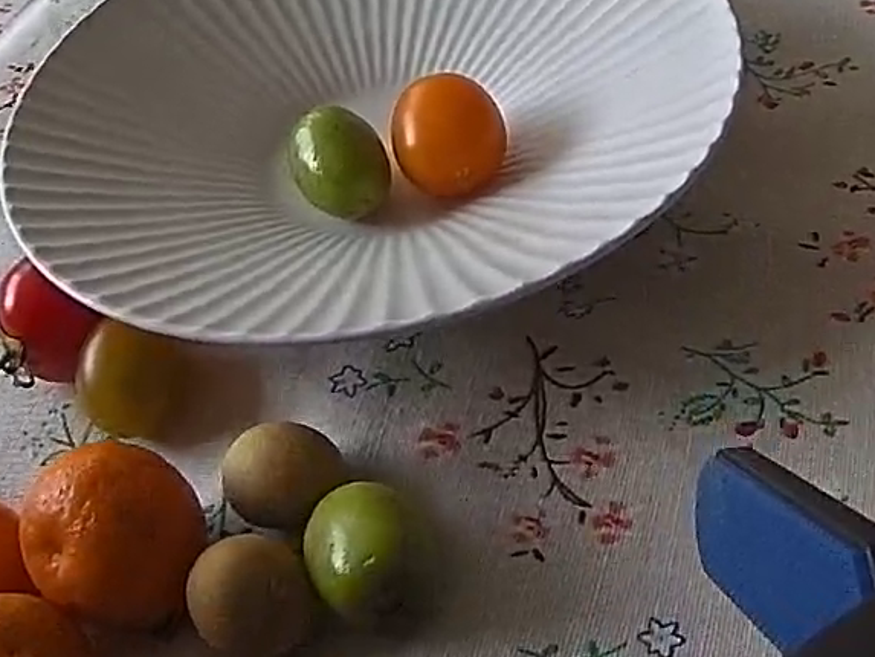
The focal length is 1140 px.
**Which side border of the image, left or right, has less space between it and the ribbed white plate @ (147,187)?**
left

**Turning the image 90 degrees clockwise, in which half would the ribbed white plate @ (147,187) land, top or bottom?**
top

